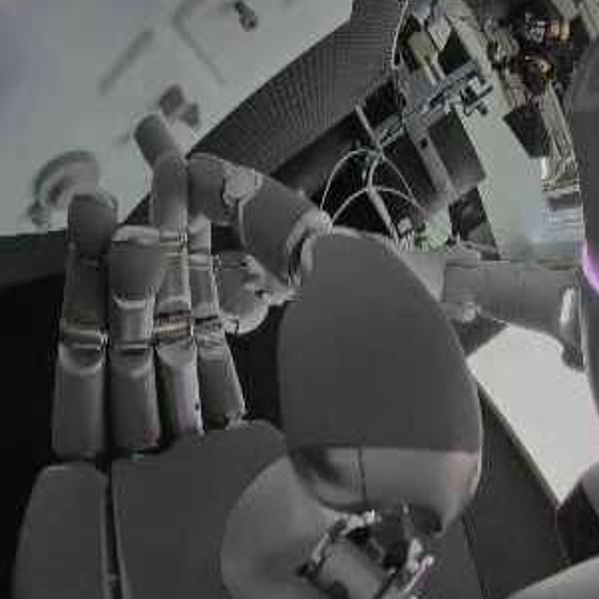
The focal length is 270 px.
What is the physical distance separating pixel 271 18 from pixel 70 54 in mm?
166

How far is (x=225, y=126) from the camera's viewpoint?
1.048ft

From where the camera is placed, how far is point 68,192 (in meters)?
0.163

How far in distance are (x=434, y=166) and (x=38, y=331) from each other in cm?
143.7

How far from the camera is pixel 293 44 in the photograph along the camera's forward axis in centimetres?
23.9

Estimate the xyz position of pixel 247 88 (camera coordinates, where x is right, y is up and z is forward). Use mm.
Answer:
(-53, 194, 265)

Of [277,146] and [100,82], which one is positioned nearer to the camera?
[100,82]

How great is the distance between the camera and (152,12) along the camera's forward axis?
0.355 feet

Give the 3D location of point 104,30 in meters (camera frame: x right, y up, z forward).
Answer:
(-0.107, 0.125, 0.094)

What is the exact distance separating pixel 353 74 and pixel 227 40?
32.9 centimetres

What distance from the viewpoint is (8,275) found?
7.88 inches

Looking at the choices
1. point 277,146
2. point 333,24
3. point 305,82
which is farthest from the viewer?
point 277,146

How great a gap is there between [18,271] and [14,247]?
0.215ft

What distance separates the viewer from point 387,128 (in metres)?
1.168

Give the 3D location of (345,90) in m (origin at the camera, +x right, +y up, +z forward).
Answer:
(0.103, 0.327, 0.468)

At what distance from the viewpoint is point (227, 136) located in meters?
0.349

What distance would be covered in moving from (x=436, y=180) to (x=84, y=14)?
1.348 meters

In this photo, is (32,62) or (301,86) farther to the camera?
(301,86)

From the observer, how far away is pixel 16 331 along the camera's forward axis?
22.5 cm

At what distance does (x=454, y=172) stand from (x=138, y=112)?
1.378 metres

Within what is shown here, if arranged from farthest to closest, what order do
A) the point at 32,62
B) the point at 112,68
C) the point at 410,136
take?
the point at 410,136 > the point at 112,68 > the point at 32,62

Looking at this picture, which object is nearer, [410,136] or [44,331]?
[44,331]

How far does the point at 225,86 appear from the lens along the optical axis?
232mm
